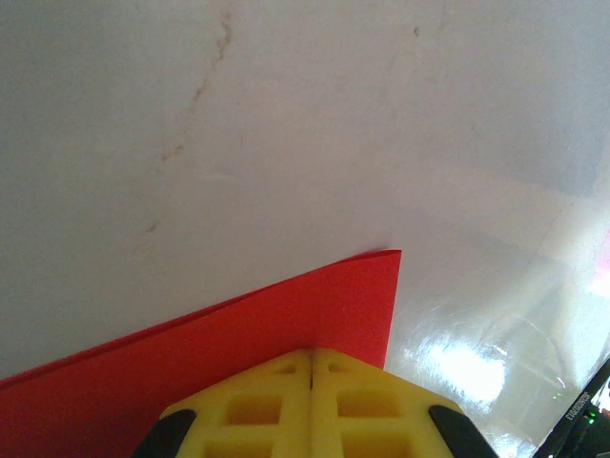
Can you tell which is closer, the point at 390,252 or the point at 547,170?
the point at 390,252

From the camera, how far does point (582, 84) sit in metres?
0.135

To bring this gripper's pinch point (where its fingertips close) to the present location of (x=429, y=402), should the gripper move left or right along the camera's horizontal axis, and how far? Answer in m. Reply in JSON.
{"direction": "right", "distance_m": 0.020}

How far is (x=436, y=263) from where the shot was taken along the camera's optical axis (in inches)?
4.52

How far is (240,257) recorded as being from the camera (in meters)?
0.070

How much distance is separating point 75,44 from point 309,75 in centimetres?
3.6

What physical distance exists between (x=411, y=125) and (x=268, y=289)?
0.049m

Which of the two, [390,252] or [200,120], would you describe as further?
[390,252]

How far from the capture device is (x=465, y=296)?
0.445 ft

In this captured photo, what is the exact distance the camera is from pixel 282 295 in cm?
8.0

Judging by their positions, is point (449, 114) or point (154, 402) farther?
point (449, 114)

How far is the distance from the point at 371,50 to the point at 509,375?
8.02 inches

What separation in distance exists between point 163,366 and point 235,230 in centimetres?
2.9

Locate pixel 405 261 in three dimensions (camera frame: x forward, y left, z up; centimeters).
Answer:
(10.4, -2.8, -0.9)

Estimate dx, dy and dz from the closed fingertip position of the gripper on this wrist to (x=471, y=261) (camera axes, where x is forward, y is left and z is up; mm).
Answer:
(36, -56, 23)

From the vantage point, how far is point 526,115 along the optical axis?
117mm

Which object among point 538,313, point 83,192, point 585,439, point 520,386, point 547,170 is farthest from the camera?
point 585,439

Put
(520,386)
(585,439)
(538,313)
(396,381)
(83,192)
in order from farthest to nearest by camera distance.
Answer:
(585,439), (520,386), (538,313), (396,381), (83,192)

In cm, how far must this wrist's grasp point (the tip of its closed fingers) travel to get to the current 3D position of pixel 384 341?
2.7

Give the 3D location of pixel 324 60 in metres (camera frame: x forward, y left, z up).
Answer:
(0.067, -0.003, 0.030)

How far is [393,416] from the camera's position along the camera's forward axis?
6.8 centimetres

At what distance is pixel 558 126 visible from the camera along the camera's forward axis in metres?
0.134

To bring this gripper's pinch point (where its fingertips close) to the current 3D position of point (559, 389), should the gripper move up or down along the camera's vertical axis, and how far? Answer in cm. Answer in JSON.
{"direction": "down", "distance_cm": 10.0}

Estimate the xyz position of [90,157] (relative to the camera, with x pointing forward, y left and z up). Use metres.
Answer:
(0.050, 0.029, 0.009)

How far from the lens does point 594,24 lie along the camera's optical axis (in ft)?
0.406

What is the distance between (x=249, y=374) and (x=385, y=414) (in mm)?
28

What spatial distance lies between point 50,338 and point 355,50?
0.230ft
